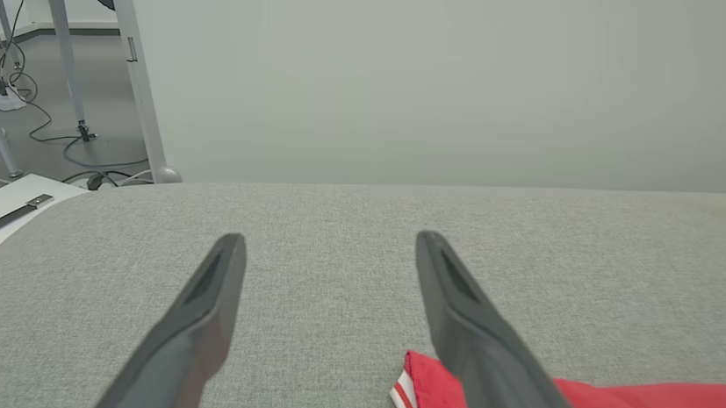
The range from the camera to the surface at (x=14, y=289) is 11.2 inches.
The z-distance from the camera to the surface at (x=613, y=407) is 9.0 inches.
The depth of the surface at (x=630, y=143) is 24.8 inches.
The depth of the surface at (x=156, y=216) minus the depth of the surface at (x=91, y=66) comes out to -62.0 inches.
